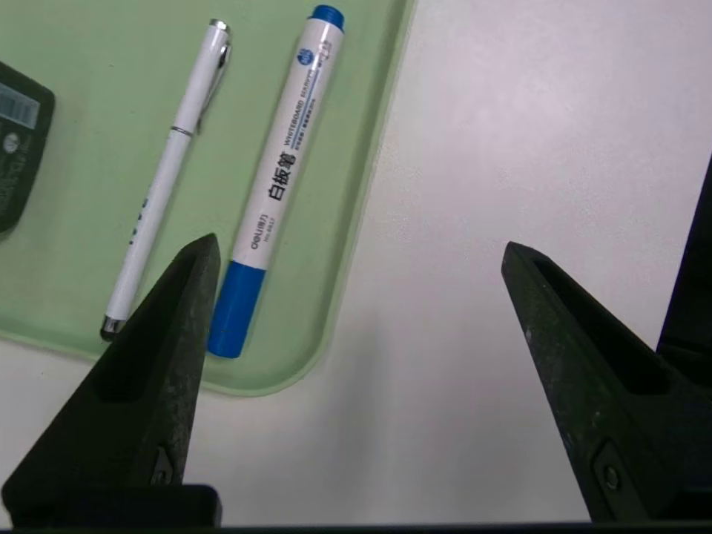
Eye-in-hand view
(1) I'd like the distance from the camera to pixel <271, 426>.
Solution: 204 millimetres
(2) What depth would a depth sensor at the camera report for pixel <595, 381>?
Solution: 87 millimetres
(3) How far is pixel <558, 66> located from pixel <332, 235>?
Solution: 118 millimetres
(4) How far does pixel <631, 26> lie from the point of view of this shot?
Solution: 206 millimetres
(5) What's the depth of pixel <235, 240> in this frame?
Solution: 198 millimetres
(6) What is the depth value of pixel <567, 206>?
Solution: 208 millimetres
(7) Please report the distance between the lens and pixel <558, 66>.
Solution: 205 millimetres
